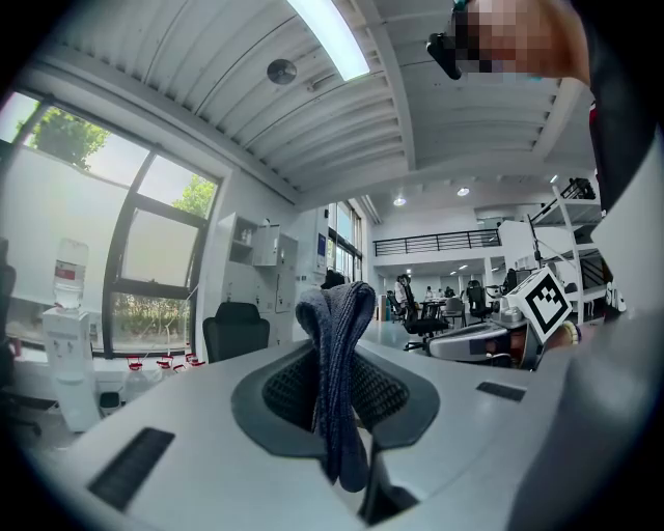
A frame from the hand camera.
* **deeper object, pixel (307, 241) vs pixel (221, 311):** pixel (307, 241)
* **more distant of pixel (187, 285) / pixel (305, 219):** pixel (305, 219)
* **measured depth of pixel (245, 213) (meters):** 1.87
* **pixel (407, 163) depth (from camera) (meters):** 1.64
